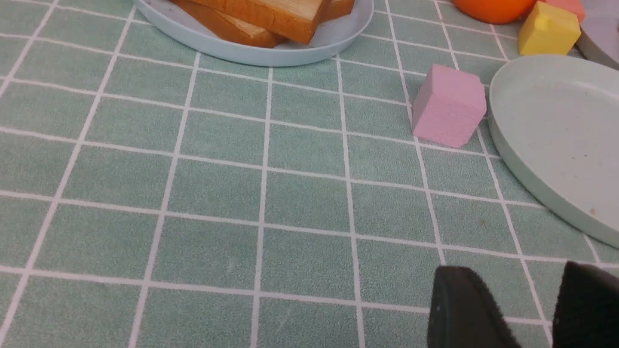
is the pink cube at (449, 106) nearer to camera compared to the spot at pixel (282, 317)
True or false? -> false
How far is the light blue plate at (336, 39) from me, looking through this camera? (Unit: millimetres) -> Approximately 388 millimetres.
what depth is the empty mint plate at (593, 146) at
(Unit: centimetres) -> Its depth is about 37.1 centimetres.
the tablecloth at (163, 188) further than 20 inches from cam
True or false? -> false
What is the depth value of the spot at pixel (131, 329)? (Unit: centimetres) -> Depth: 21.3 centimetres.
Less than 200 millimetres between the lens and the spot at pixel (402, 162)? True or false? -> false
